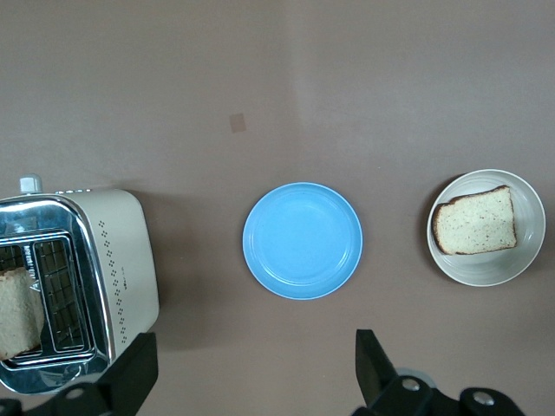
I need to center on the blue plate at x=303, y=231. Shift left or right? Right
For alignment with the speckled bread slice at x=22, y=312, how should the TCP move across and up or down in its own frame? Left by 30.7 cm, down by 8.3 cm
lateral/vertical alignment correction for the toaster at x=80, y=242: Left by 22.8 cm, up by 0.6 cm
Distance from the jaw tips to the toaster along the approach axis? Approximately 23.4 cm
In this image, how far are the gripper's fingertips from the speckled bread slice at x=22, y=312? Approximately 39.7 cm
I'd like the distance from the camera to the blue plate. Approximately 57.0 cm
